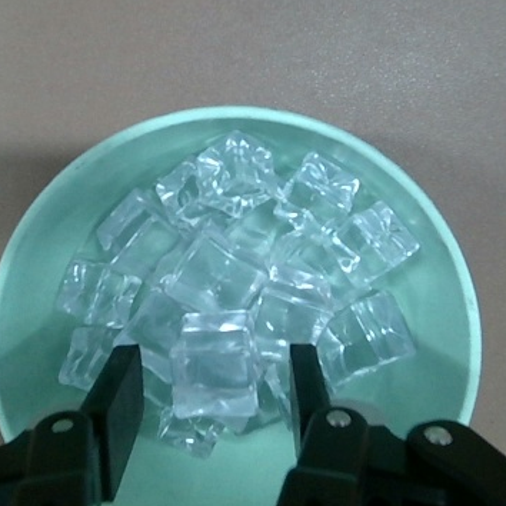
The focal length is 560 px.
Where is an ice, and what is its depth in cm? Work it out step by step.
Pixel: (366, 335)
Endpoints: (347, 307), (374, 369)
Size in pixels = sqrt((374 - 347)^2 + (369 - 307)^2) = 68 px
Actual size: about 2.1 cm
Depth = focal length * actual size / size in pixels = 560 * 2.1 / 68 = 17.3 cm
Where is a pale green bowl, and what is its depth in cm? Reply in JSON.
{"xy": [423, 388], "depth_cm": 16.0}
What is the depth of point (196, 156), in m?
0.170
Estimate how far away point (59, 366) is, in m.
0.173
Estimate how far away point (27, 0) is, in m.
0.195
